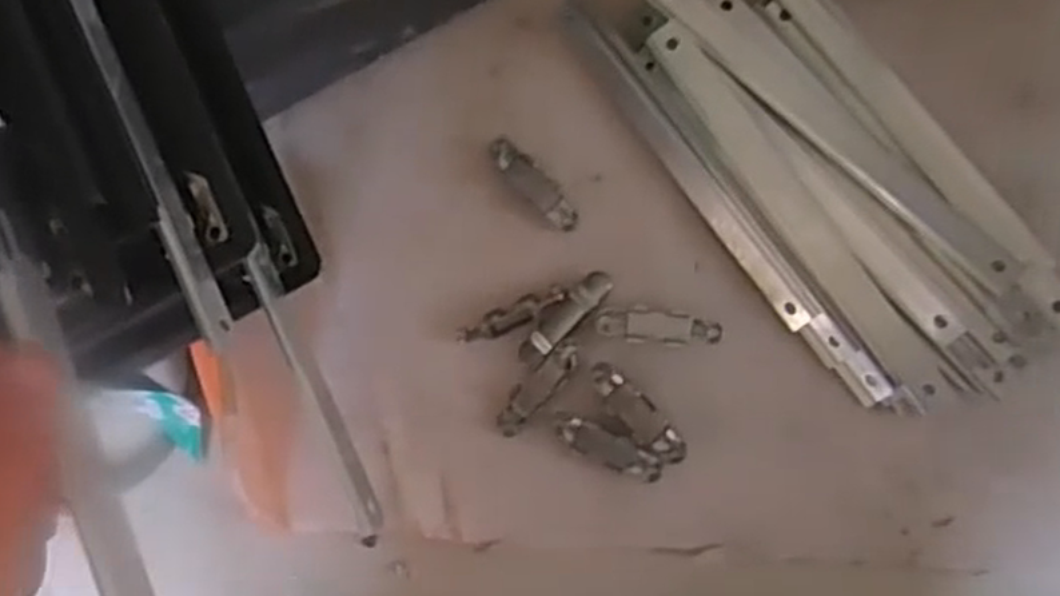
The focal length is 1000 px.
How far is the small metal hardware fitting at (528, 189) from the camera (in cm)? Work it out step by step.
Edge pixels: (489, 145), (577, 224)
Real size ≈ 6.0 cm
Apparent size = √((577 - 489)² + (224 - 145)²) = 118 px
Depth = focal length × real size / apparent size = 1000 × 6.0 / 118 = 50.8 cm
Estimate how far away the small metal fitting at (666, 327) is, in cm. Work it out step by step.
Edge pixels: (593, 321), (722, 330)
Real size ≈ 6.2 cm
Apparent size = √((722 - 593)² + (330 - 321)²) = 129 px
Depth = focal length × real size / apparent size = 1000 × 6.2 / 129 = 48.1 cm
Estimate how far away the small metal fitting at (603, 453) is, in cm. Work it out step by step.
Edge pixels: (556, 425), (661, 472)
Real size ≈ 5.7 cm
Apparent size = √((661 - 556)² + (472 - 425)²) = 115 px
Depth = focal length × real size / apparent size = 1000 × 5.7 / 115 = 49.6 cm
